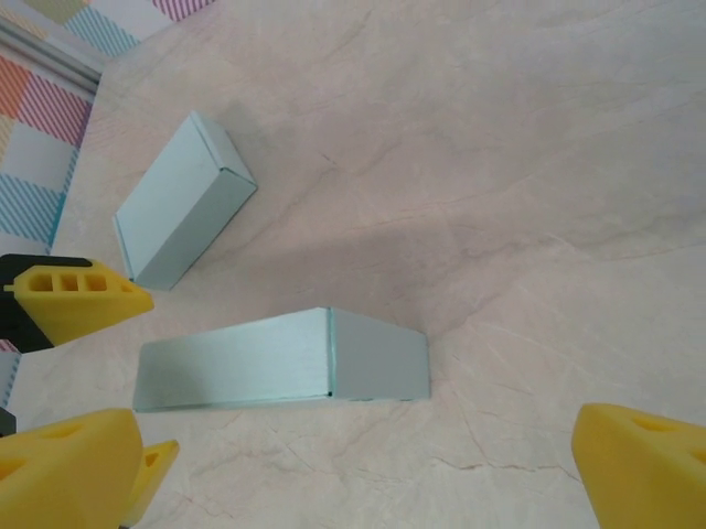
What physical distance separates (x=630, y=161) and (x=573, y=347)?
10.7 centimetres

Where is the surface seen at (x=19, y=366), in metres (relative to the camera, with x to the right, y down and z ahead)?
(-0.471, 0.144, 0.615)

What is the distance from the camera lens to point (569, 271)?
0.239 metres

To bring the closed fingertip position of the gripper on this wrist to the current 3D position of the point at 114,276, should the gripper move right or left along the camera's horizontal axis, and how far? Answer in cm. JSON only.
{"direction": "left", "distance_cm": 12.8}

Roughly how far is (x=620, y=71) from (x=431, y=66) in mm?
129

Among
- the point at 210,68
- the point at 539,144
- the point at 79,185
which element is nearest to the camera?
the point at 539,144

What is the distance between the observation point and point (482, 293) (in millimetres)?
264

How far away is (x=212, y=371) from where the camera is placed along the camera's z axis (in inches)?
9.09

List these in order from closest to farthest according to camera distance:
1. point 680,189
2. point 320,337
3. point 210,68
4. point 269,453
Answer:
point 320,337 < point 680,189 < point 269,453 < point 210,68

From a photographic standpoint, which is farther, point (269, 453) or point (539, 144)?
point (269, 453)

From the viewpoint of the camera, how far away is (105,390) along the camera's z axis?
0.473 metres

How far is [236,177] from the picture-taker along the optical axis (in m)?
0.388

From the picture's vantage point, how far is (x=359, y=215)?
0.333m

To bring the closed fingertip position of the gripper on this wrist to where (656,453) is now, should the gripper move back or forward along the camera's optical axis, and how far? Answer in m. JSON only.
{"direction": "back", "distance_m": 0.024}

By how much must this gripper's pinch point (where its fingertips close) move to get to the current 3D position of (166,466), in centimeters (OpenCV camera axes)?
(-8.4, 5.6, 10.2)

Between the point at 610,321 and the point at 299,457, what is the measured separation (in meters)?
0.220

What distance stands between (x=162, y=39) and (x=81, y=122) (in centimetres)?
25.6

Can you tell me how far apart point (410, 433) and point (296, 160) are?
0.248 metres

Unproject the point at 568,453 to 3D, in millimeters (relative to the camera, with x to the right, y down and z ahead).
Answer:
(112, 95, 218)

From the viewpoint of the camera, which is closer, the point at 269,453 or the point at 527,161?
the point at 527,161

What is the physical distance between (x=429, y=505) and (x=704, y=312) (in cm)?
17.5

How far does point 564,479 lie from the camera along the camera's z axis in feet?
0.711

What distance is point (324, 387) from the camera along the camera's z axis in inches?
7.42

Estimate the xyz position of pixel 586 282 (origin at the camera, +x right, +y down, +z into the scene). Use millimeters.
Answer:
(129, 9, 233)

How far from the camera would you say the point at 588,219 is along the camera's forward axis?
0.788 feet

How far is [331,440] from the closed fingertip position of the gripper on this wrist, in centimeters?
22.2

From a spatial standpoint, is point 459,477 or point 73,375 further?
point 73,375
